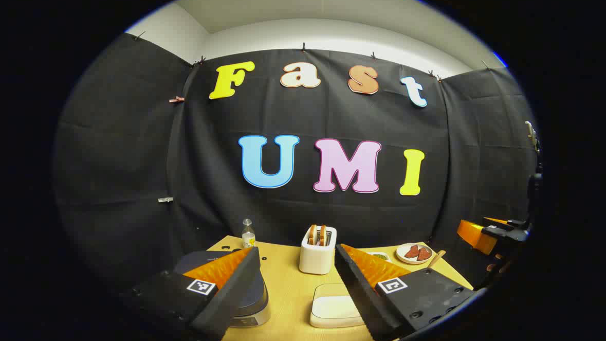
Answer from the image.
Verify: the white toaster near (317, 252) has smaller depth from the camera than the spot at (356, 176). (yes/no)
yes
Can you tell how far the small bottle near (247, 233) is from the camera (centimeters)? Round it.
70 cm or so.
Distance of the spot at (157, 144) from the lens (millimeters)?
The spot at (157, 144) sits about 694 mm away.
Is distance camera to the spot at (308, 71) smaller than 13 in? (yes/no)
no
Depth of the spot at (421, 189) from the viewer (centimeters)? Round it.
Its depth is about 78 cm.
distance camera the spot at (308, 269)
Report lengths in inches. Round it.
Roughly 21 in.
